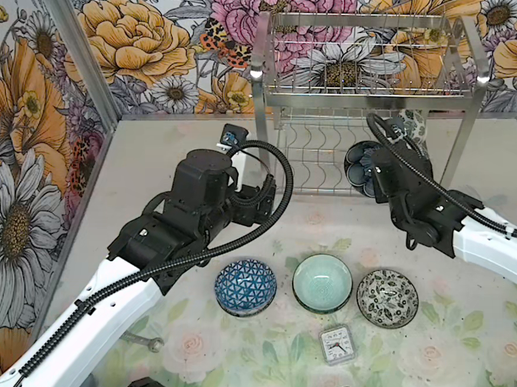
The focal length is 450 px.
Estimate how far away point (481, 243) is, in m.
0.55
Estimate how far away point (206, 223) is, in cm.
55.7
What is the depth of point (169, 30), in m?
1.05
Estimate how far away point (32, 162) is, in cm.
90.8
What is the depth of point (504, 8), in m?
1.03
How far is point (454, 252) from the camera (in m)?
0.59
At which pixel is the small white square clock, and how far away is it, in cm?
(338, 346), 82.6 cm
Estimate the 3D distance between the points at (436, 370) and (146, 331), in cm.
55.1
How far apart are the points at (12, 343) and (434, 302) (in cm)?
81.7
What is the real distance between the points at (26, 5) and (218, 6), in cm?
38.2
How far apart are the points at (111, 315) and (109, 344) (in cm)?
3.7
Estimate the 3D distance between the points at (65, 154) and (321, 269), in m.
0.64
